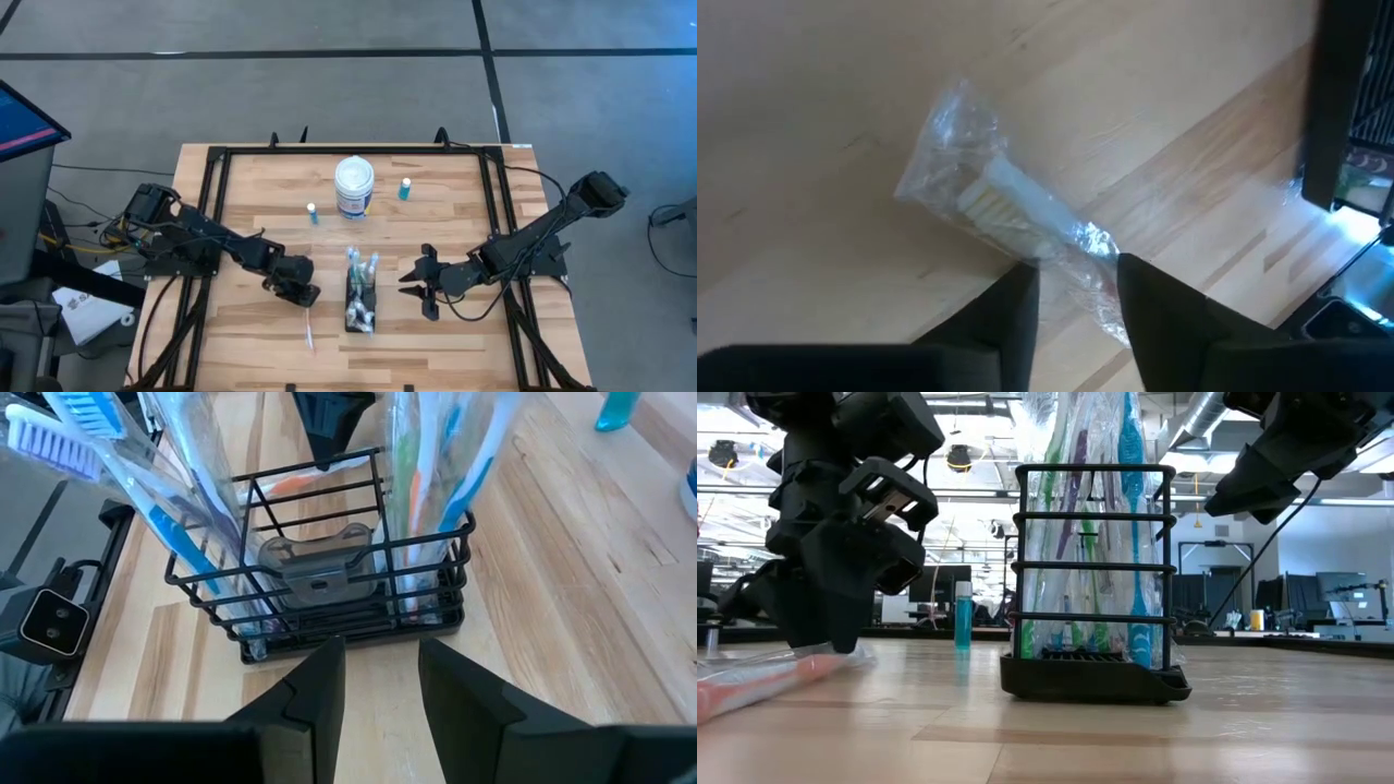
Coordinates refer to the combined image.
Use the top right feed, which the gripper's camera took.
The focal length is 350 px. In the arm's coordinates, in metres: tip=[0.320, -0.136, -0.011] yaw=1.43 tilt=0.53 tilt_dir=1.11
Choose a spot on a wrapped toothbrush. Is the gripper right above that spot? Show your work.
Wrapped toothbrush: at (1025, 219)
Where the gripper would land: (1076, 256)
Error right in the picture ≈ -0.016 m
Error up in the picture ≈ 0.018 m
Picture right, in the arm's axes = (cos(yaw), sin(yaw)) = (cos(1.43), sin(1.43)) = (0.140, 0.990)
Picture up, in the arm's axes = (-sin(yaw), cos(yaw)) = (-0.990, 0.140)
Move = error right × picture right + error up × picture up = -0.016 × (0.140, 0.990) + 0.018 × (-0.990, 0.140) = (-0.020, -0.013) m
Target = tip + move = (0.320, -0.136) + (-0.020, -0.013) = (0.300, -0.149) m
Length of the move = √((-0.020)² + (-0.013)²) = 0.024 m
Lined up (within 0.02 m)? 0.024 ≥ 0.02, so no
